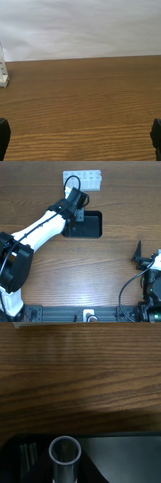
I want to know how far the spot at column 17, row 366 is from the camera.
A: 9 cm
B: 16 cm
B
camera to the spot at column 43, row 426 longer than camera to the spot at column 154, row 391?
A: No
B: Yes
A
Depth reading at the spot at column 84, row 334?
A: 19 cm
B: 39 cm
A
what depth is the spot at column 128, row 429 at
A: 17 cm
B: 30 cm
A
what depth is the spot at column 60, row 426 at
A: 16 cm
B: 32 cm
A
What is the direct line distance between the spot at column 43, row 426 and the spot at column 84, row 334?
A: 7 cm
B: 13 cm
B
